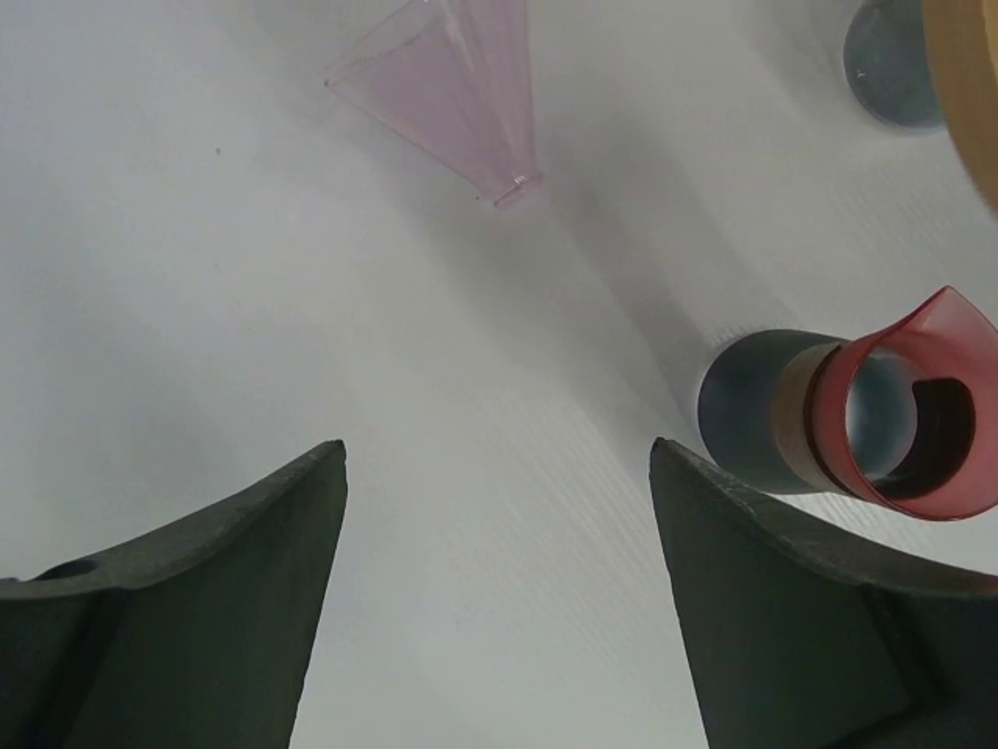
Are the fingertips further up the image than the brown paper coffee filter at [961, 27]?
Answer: No.
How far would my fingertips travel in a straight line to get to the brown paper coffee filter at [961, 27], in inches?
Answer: Distance is 5.2in.
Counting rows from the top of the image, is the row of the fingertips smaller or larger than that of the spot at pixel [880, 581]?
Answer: The row number is smaller for the fingertips.
